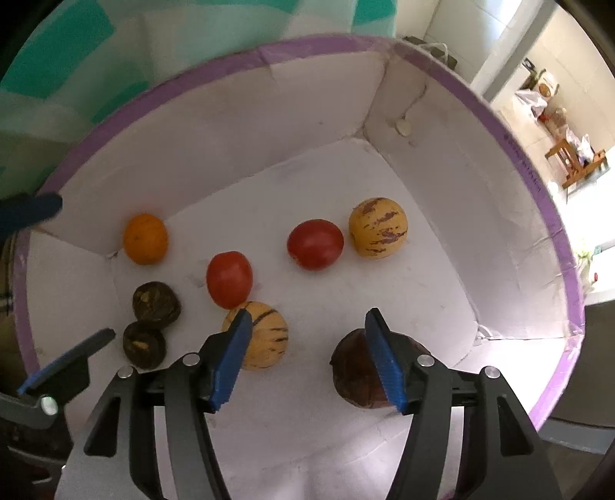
Query: How much distance separates the camera from the brown fruit seen at (357,368)? Use mm.
Result: roughly 126 millimeters
Query: Along the viewing direction, how far away is the striped yellow melon seen at (265,339)? Use mm.
Result: roughly 126 millimeters
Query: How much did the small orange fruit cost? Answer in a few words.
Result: Can't tell from the photo.
Query: what is distance of the spot at (386,152) to the camera
Use mm.
Result: roughly 197 millimeters
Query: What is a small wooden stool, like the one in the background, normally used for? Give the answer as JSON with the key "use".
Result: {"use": "sitting on"}
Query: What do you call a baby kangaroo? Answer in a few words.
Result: A joey.
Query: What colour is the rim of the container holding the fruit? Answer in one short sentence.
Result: The rim is purple.
